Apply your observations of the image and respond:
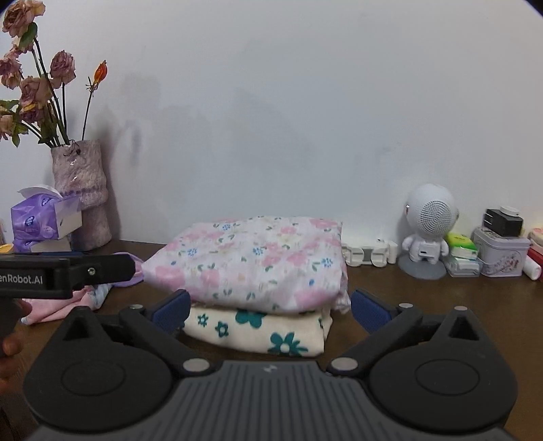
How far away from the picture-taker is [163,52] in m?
0.374

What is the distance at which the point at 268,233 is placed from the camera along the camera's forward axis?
0.254 meters

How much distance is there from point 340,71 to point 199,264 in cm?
34.0

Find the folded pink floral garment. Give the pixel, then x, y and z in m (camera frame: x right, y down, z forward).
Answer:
(251, 263), at (-0.017, 0.028, 0.212)

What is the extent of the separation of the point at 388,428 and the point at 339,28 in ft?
1.481

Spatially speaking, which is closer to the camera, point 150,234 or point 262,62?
point 262,62

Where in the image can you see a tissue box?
(45,217)

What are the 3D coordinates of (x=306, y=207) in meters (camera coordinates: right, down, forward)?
(0.057, -0.038, 0.411)

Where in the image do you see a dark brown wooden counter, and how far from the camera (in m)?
(441, 298), 0.267 m

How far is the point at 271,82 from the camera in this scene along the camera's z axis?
35.7 centimetres

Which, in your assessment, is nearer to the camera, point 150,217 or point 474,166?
point 474,166

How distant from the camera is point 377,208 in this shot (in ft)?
1.251

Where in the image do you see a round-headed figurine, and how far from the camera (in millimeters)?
(427, 227), 308 millimeters

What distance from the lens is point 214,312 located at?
0.226 m

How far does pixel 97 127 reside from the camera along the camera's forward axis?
463 mm

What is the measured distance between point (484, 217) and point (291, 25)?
459mm

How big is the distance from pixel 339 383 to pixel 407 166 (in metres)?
0.382

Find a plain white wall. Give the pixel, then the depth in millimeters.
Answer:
(271, 101), 367 millimeters

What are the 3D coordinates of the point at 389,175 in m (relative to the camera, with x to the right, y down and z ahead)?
(0.185, -0.086, 0.360)

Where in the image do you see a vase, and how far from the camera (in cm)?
[81,193], 41.2 cm

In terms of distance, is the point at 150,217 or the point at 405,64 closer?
the point at 405,64

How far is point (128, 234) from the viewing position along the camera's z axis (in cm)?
53.6

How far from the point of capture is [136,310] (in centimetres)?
8.6
